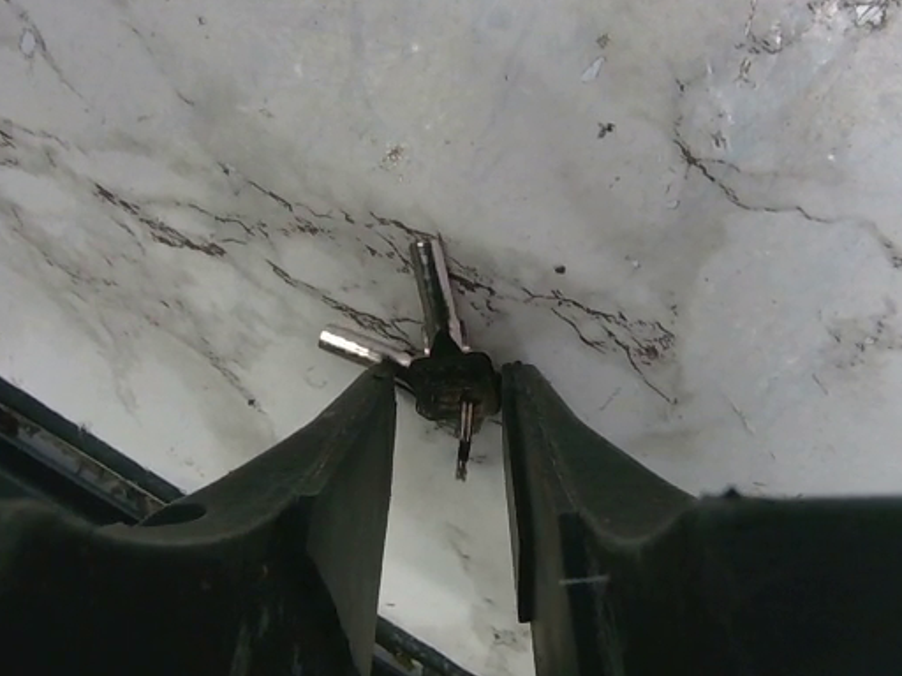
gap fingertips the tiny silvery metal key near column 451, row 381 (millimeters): 4
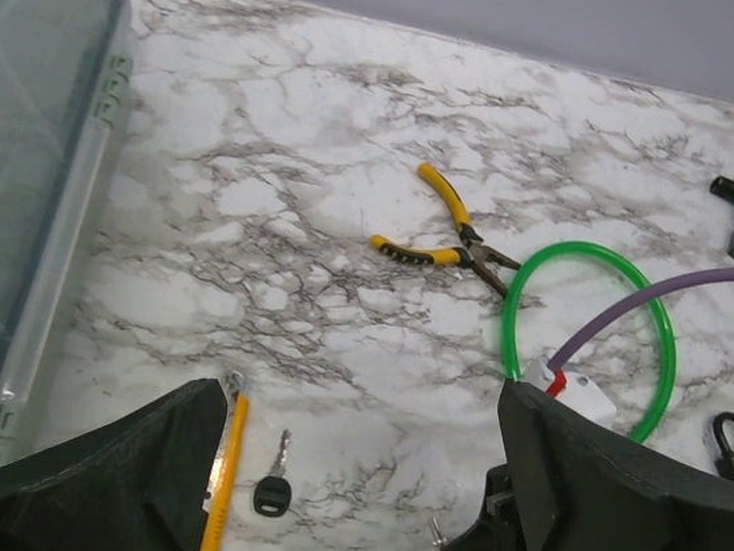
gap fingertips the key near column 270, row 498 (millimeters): 263
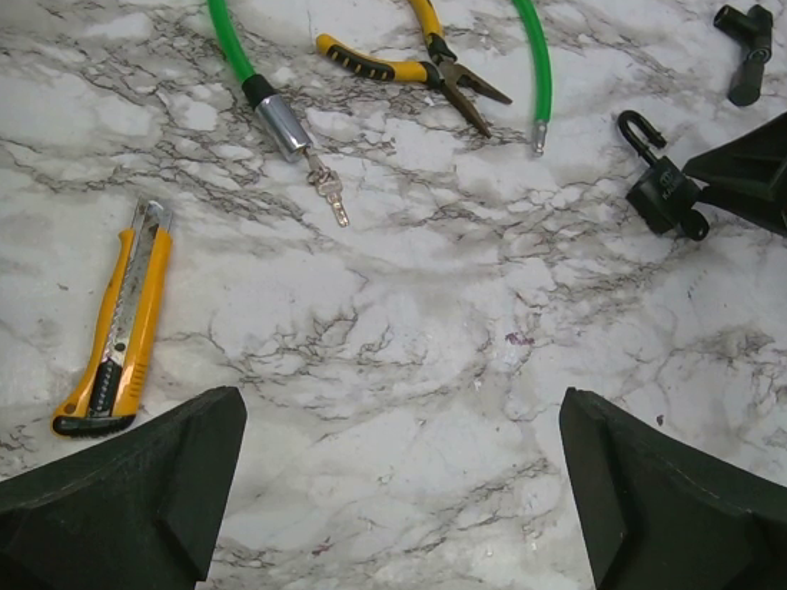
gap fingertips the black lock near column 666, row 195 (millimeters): 420
